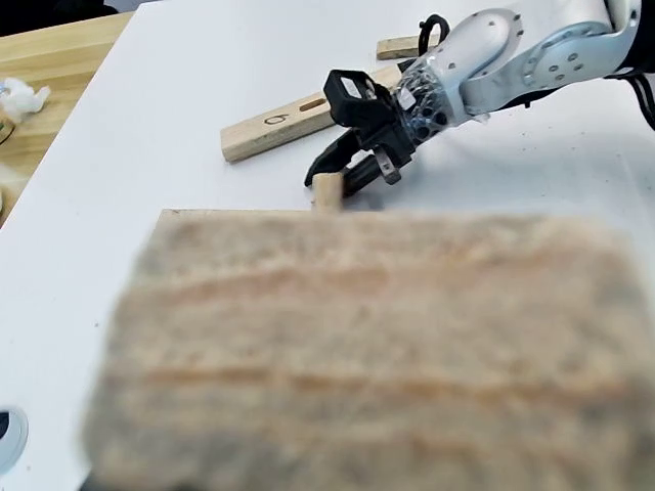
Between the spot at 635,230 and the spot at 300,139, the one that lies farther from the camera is the spot at 300,139.
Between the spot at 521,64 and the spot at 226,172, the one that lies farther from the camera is the spot at 226,172.
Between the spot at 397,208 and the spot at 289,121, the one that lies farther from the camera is the spot at 289,121.
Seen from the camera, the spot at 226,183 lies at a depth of 318 mm.
